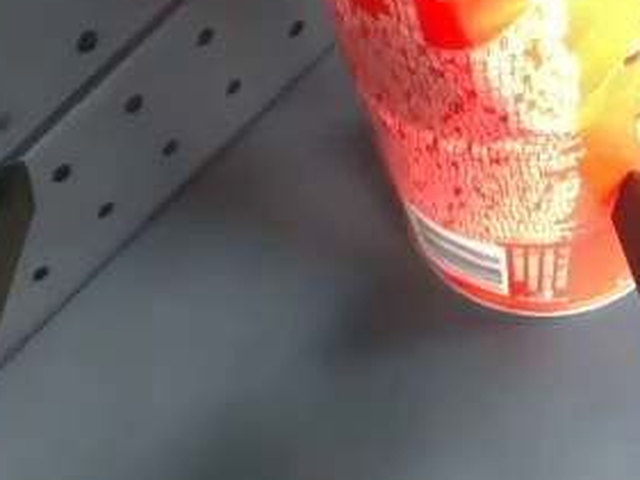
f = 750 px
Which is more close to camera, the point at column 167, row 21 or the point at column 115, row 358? The nearer one is the point at column 167, row 21.
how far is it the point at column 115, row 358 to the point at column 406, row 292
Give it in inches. The distance is about 3 in.
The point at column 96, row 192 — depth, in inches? Roughly 8 in from the viewpoint.
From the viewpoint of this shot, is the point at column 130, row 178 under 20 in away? yes
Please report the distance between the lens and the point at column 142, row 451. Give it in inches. Looks like 7 in.
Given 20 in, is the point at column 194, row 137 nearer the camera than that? yes
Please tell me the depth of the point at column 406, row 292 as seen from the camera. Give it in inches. It's 8 in away.
